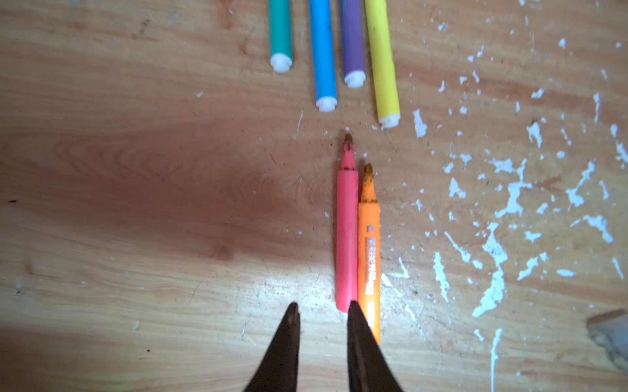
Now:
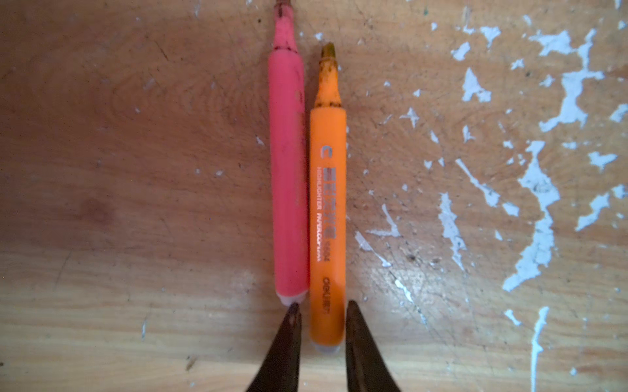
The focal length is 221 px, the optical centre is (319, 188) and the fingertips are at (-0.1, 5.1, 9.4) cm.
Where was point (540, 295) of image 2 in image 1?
[496, 321]
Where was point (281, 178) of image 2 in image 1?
[343, 242]
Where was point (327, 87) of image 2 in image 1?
[369, 190]
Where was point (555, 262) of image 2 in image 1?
[505, 299]
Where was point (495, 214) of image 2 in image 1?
[467, 266]
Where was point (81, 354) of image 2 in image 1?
[201, 346]
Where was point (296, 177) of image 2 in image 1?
[353, 243]
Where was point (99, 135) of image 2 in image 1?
[229, 206]
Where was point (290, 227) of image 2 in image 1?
[346, 271]
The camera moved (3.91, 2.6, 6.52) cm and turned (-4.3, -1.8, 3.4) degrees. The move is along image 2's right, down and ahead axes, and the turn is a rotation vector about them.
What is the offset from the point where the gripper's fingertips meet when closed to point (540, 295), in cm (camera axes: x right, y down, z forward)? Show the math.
Same point in image 1: (496, 321)
Lens distortion: small
Corrected for the turn = (496, 321) rotated by (4.3, 1.8, -3.4) degrees = (507, 292)
Parallax in x = 507 − 540 = -33 px
Pixels from centre = 507 − 319 = 188 px
Depth = (focal length × move right − pixels from centre × move ahead) ÷ parallax = (221 × 3.91 − 188 × 6.52) ÷ (-33) = (864.11 − 1225.76) ÷ (-33) = -361.65 ÷ (-33) = 11.0 cm
Right of the camera ≈ 11.1 cm
Down from the camera ≈ 5.1 cm
Offset = (right, down, depth) − fingertips = (11.1, 5.1, 11.0) − (-0.1, 5.1, 9.4) = (11.2, 0.0, 1.6) cm
Between the fingers? no
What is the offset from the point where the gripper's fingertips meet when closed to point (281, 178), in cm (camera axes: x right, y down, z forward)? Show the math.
Same point in image 1: (343, 242)
Lens distortion: small
Corrected for the turn = (343, 242) rotated by (4.3, 1.8, -3.4) degrees = (352, 223)
Parallax in x = 352 − 281 = 71 px
Pixels from centre = 352 − 319 = 33 px
Depth = (focal length × move right − pixels from centre × move ahead) ÷ parallax = (221 × 3.91 − 33 × 6.52) ÷ 71 = (864.11 − 215.16) ÷ 71 = 648.95 ÷ 71 = 9.1 cm
Right of the camera = (x − centre x) × depth ÷ focal length = (281 − 319) × 9.1 ÷ 221 = -1.6 cm
Down from the camera = (y − centre y) × depth ÷ focal length = (178 − 188) × 9.1 ÷ 221 = -0.4 cm
Offset = (right, down, depth) − fingertips = (-1.6, -0.4, 9.1) − (-0.1, 5.1, 9.4) = (-1.5, -5.5, -0.3) cm
Between the fingers? no
